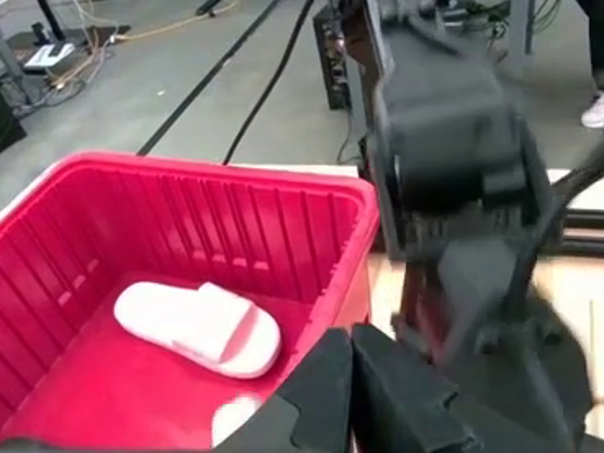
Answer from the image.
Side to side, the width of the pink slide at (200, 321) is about 9.6 cm.
